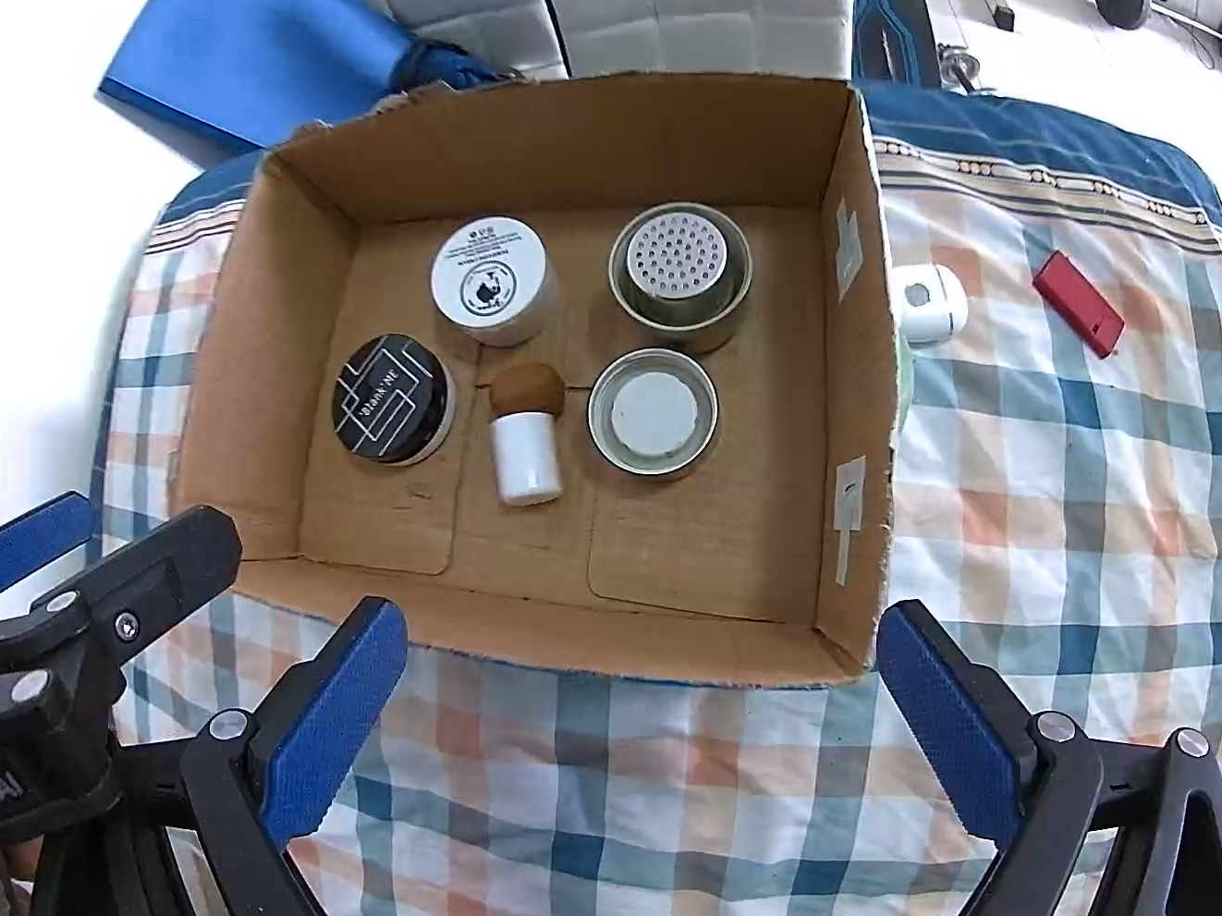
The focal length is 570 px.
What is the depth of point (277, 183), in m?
0.27
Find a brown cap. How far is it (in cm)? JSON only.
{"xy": [528, 389], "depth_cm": 29.7}
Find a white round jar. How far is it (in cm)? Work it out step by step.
Pixel: (490, 279)
Opposite edges: (454, 324), (539, 238)
Apparent span = √((539 − 454)² + (324 − 238)²) = 121 px
Real span ≈ 6.5 cm
Distance from the camera = focal length × real span ÷ apparent span = 570 × 6.5 ÷ 121 = 30.6 cm
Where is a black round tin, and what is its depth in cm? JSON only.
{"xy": [388, 410], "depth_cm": 29.4}
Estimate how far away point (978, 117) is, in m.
0.29
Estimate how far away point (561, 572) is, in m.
0.29
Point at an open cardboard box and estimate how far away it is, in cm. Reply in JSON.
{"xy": [553, 649], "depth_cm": 20.4}
